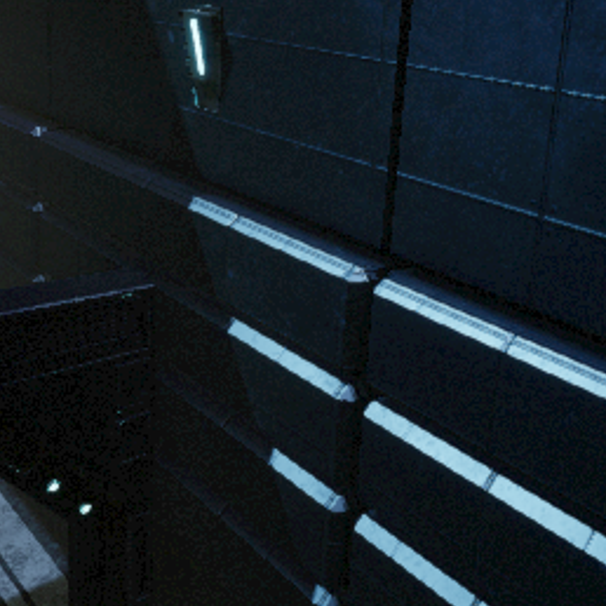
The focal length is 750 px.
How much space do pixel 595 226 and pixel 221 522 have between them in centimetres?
497

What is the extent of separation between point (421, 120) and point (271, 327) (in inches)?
90.4

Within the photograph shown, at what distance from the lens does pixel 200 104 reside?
7070 mm

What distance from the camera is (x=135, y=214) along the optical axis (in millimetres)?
8005

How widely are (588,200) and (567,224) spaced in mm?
206

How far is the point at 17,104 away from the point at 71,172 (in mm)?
2888

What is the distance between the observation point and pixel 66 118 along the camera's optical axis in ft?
31.1

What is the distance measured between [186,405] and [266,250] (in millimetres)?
2219

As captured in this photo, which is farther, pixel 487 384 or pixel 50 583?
pixel 50 583

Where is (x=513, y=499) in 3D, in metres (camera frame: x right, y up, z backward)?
(1.31, -1.20, -4.64)

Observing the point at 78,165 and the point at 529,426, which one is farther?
the point at 78,165

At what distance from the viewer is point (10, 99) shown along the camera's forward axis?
426 inches

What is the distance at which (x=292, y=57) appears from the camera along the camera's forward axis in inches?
231

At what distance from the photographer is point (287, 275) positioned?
20.0 ft

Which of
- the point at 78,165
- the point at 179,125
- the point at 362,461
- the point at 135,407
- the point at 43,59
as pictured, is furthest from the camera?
the point at 43,59

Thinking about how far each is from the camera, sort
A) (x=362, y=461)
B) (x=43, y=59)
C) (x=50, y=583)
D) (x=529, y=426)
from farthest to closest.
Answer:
(x=50, y=583)
(x=43, y=59)
(x=362, y=461)
(x=529, y=426)

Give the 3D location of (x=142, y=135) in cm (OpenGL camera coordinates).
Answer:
(-157, 175, -807)

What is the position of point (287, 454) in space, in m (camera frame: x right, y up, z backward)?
(-0.06, -1.25, -6.77)

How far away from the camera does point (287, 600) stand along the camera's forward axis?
6953 millimetres

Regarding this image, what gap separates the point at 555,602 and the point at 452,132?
293 cm

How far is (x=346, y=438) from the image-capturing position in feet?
19.5

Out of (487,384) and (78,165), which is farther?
(78,165)

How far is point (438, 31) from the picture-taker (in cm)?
461
